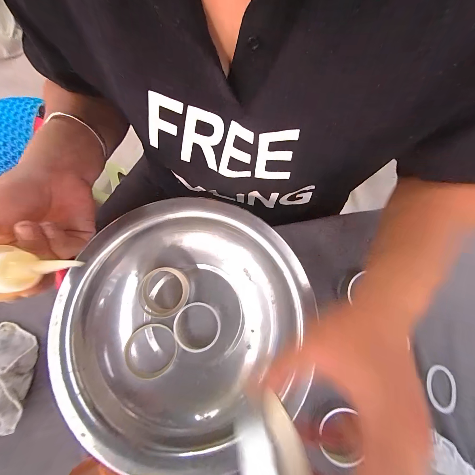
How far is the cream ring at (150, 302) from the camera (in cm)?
30.6
